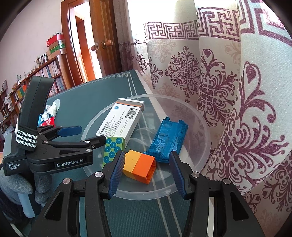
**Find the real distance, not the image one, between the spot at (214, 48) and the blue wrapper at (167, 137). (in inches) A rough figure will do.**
6 in

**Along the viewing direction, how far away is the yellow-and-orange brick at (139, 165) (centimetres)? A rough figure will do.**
14 cm

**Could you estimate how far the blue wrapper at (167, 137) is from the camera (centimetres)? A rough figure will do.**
18 cm

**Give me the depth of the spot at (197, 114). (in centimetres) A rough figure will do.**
20 cm

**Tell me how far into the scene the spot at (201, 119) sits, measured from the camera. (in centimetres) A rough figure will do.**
18 cm

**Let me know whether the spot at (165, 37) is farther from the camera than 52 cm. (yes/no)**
No

